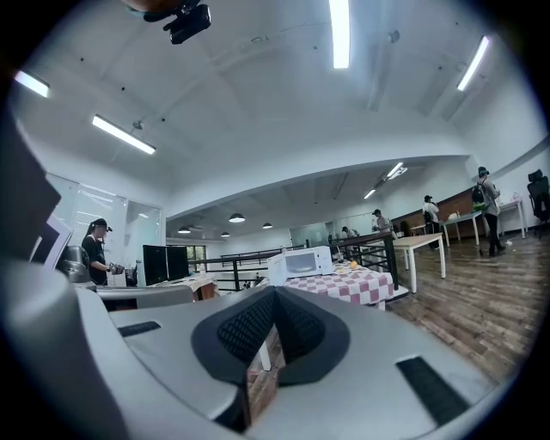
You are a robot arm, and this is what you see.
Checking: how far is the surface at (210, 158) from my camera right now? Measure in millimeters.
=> 2720 mm
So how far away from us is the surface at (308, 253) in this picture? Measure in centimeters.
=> 116.1 cm
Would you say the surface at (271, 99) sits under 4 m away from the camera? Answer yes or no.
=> Yes
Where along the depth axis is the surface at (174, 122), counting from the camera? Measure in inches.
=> 73.2 in
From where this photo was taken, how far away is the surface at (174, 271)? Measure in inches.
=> 59.1 in
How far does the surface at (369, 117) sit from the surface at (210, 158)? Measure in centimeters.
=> 355.8 cm
